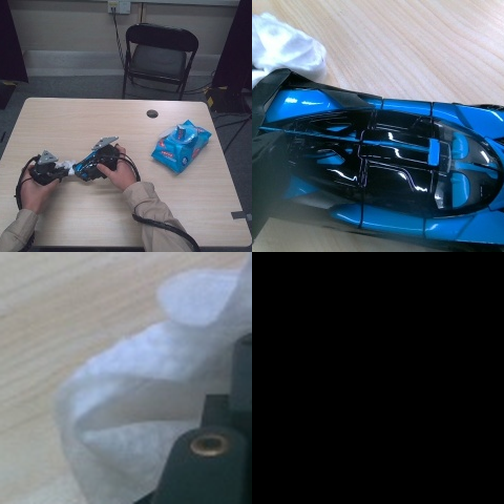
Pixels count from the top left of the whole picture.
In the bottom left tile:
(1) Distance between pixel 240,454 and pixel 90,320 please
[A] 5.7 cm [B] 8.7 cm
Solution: B
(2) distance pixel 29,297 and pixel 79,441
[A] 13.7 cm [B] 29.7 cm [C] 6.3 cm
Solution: C
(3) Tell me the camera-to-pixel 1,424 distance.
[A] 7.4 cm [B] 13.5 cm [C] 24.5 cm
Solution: B
